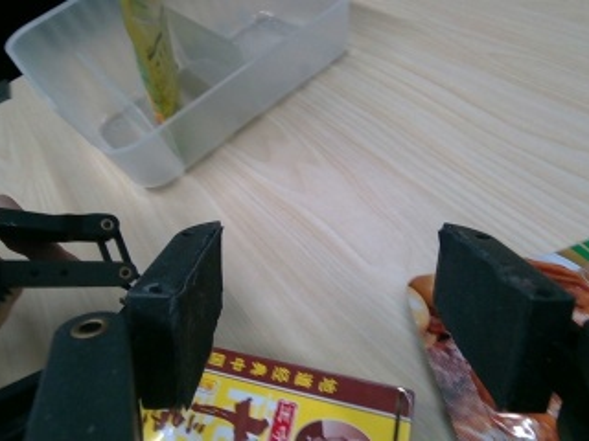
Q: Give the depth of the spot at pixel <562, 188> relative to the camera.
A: It's about 8.9in away.
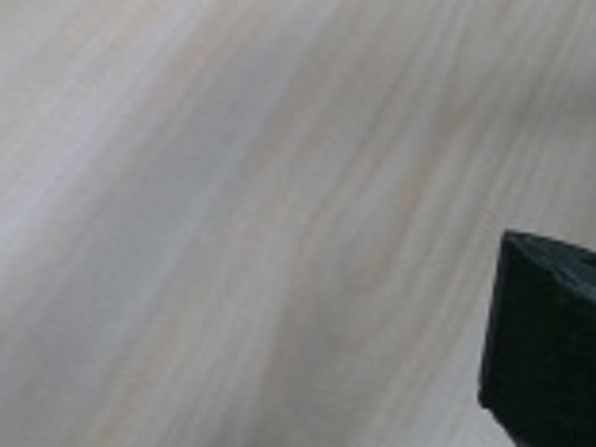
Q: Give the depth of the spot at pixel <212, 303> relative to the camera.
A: It's about 6.6in away.
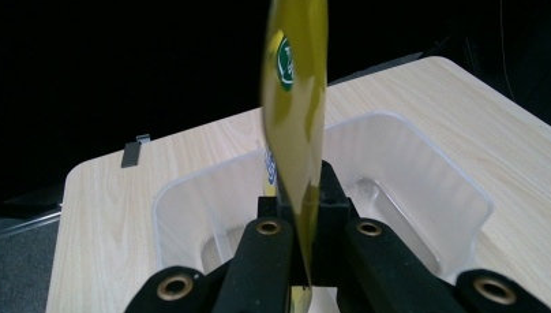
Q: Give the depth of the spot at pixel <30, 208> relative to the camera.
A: It's about 42.4in away.
